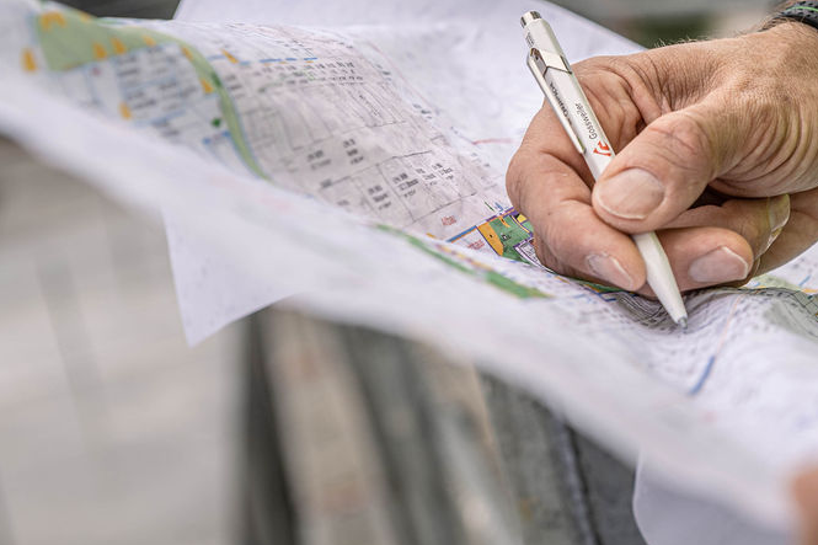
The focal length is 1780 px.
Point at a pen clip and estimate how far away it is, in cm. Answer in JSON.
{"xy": [549, 91], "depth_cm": 62.7}
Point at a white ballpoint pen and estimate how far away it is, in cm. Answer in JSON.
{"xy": [593, 147], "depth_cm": 61.3}
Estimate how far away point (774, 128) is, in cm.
63.6
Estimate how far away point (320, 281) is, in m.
0.425
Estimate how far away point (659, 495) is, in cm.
49.7
